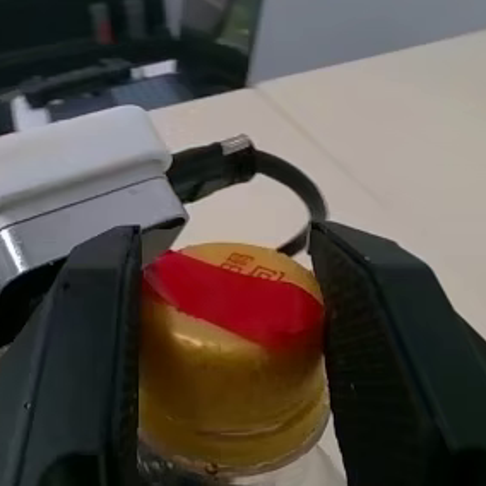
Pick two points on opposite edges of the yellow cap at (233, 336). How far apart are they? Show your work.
Physical size ≈ 3.2 cm
Edge pixels: (233, 243), (233, 471)
Apparent size = 471 - 243 = 228 px
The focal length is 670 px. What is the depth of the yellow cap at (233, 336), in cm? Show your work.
Depth = focal length · physical size / apparent size = 670 · 3.2 / 228 = 9.4 cm
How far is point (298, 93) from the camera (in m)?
0.67
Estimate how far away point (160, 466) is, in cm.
9.8
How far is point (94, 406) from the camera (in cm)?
6.1
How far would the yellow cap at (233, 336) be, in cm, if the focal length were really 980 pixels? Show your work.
Depth = focal length · physical size / apparent size = 980 · 3.2 / 228 = 13.8 cm
